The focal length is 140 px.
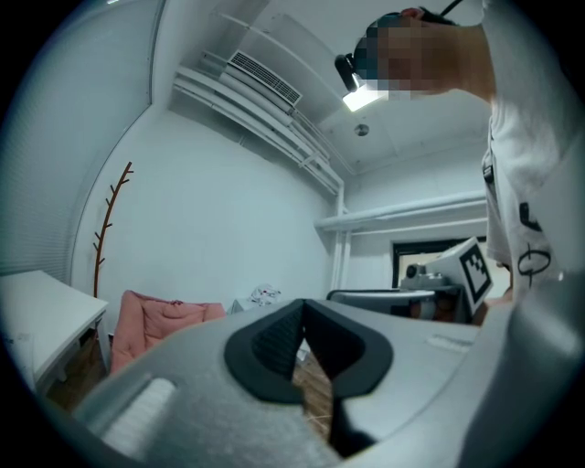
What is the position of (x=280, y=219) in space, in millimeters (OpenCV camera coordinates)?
(-216, -177, 1881)

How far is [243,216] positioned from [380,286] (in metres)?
2.055

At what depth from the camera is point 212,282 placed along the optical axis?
1.256 meters

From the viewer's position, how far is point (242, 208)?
5.064 ft

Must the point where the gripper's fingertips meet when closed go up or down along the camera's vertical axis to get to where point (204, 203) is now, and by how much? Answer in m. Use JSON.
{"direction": "up", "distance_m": 0.359}

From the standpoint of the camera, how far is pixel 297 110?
4.647 ft

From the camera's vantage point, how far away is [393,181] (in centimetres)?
180.5

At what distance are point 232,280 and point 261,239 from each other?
585 millimetres

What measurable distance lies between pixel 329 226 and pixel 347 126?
5.101 ft

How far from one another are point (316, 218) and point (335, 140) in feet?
4.425

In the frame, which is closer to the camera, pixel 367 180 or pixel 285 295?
pixel 285 295

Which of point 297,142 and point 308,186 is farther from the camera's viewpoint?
point 308,186

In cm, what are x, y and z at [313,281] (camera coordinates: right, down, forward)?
(30.2, 80.9, 221.5)

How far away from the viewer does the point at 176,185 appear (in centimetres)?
108.3

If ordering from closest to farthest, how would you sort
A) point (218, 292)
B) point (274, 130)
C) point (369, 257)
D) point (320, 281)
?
point (218, 292) < point (274, 130) < point (369, 257) < point (320, 281)

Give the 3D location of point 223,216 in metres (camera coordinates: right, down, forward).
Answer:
(-0.787, -0.180, 1.394)

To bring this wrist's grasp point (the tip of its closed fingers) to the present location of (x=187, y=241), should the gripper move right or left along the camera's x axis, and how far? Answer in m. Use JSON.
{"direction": "left", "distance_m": 1.059}

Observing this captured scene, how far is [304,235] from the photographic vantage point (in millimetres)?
2159

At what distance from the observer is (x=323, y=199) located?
2545 mm

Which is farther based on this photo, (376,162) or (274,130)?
(376,162)

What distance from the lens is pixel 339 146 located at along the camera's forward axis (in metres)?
2.045

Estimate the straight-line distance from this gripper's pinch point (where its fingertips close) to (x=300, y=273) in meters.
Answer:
2.003

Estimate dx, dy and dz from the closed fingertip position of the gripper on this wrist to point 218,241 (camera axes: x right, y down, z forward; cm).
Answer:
(-82.0, 4.3, 123.5)

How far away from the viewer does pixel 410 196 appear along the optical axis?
1.575 m

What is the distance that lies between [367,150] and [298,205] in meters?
1.499

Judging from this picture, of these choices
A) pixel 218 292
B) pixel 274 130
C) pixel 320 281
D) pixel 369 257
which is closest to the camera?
pixel 218 292

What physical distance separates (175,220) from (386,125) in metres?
2.793
